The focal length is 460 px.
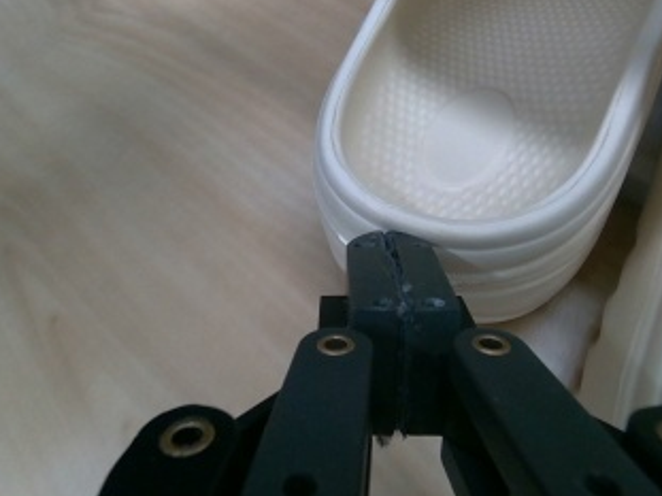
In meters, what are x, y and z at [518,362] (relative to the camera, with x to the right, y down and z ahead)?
(0.028, 0.017, 0.068)

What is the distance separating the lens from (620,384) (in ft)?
0.335

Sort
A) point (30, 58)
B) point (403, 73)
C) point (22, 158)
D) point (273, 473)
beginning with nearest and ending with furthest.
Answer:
point (273, 473)
point (403, 73)
point (22, 158)
point (30, 58)

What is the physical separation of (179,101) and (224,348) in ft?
0.439

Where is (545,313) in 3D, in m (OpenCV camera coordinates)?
(0.070, 0.021, 0.148)

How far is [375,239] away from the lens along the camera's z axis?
10.9 cm

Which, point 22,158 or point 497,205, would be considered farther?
point 22,158

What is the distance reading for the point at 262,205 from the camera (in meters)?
0.192

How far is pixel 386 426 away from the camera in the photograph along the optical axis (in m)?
0.081

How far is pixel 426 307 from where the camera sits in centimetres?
7.8

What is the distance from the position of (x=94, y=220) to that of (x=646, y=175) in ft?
0.724

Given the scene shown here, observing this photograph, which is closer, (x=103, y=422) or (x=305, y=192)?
(x=103, y=422)

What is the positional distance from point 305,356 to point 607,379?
0.268 ft

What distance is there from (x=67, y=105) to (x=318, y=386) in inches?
9.94

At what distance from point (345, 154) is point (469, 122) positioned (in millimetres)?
52

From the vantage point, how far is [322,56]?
226 millimetres

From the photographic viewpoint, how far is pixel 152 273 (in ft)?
0.619

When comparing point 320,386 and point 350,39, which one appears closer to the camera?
point 320,386

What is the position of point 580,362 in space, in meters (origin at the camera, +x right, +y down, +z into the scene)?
(0.076, 0.035, 0.139)

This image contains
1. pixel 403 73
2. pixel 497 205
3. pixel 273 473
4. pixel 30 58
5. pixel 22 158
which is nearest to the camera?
pixel 273 473

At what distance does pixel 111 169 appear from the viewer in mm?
221

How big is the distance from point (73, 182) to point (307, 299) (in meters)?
0.136

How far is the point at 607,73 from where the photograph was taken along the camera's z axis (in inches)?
5.12
